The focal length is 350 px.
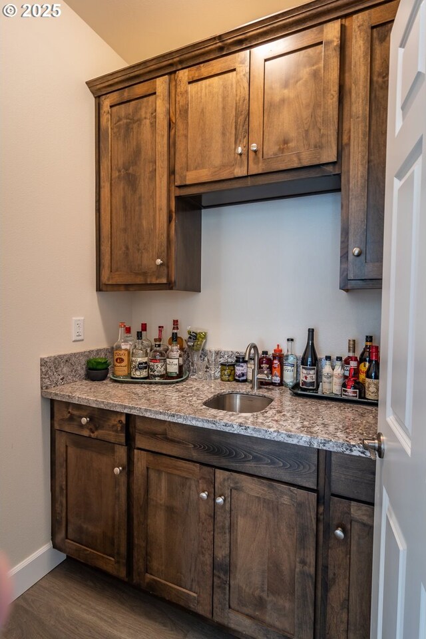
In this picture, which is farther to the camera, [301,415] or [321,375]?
[321,375]

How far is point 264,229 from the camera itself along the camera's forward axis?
185cm

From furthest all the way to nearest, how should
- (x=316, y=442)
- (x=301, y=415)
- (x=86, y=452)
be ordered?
(x=86, y=452)
(x=301, y=415)
(x=316, y=442)

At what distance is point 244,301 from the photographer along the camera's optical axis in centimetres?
193

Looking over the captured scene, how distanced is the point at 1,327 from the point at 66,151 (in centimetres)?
94

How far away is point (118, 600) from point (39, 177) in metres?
1.95

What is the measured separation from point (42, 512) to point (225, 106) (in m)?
2.07

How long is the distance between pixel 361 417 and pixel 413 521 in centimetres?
69

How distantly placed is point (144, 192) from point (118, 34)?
90 cm

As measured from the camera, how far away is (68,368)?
1792mm

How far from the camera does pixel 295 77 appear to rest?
1.41m

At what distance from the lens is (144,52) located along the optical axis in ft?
6.53

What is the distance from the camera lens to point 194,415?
129 cm

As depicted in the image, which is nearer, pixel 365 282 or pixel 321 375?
pixel 365 282

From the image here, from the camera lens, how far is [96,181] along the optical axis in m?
1.94

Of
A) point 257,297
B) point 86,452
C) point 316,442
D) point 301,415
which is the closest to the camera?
point 316,442

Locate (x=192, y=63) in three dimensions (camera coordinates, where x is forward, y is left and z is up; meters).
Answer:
(1.61, 0.10, 1.18)

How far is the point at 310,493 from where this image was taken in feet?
3.72

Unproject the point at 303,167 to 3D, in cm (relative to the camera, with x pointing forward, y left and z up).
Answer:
(141, -36, 62)

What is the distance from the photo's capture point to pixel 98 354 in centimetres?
199

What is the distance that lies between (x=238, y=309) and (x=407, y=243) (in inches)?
48.2

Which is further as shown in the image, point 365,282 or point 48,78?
point 48,78

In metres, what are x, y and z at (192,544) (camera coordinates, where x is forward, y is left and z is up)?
(1.34, 0.08, -0.86)
